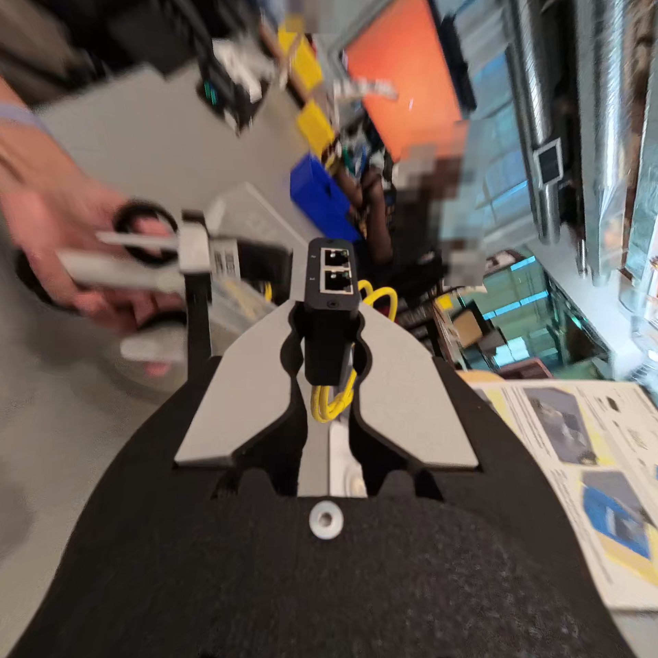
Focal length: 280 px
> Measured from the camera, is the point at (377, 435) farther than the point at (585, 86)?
no
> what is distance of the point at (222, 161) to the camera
61.7cm
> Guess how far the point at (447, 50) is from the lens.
285.5cm
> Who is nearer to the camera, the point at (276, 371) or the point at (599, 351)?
the point at (276, 371)
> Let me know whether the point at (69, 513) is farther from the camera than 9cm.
yes
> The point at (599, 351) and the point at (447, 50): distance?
518.2cm
